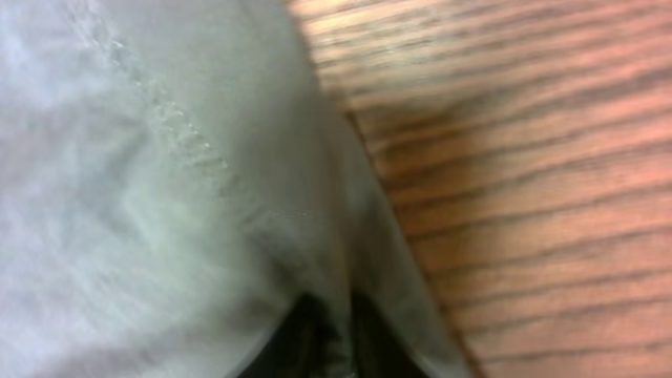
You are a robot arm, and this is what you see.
distance camera the spot at pixel (557,332)
A. 4 inches B. 6 inches
A
Depth of the spot at pixel (185,357) from the viewer?
A. 9 inches B. 4 inches
B
Can you tell how far the spot at pixel (172,128) is from the camera?
A. 4 inches B. 6 inches
A
Not the pixel distance, the real one: how far is the spot at pixel (156,183) from the spot at pixel (425,254)?
A. 3 inches B. 1 inch C. 2 inches
A
Quick sanity check: the spot at pixel (156,183) more than 9 inches out from the camera?
A. No B. Yes
A
Tell me the distance from the camera to the spot at pixel (488,160).
A. 3 inches B. 5 inches C. 2 inches
A
